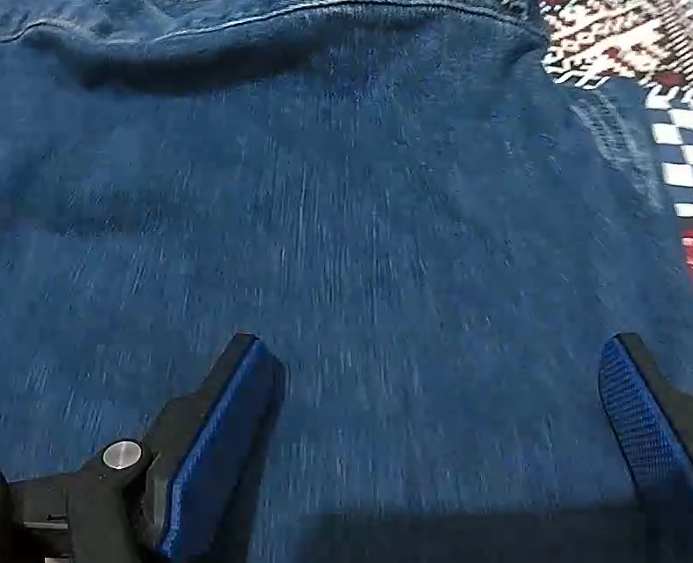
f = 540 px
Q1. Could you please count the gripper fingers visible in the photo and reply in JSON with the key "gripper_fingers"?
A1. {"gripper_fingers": 2}

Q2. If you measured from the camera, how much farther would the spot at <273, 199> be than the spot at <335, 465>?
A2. 3.6 centimeters

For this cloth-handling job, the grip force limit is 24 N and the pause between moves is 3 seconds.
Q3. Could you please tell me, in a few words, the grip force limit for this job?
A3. 24 N

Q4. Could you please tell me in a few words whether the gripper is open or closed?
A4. It is open.

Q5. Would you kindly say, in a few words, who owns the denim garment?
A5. Sorry, the photo can't show that.

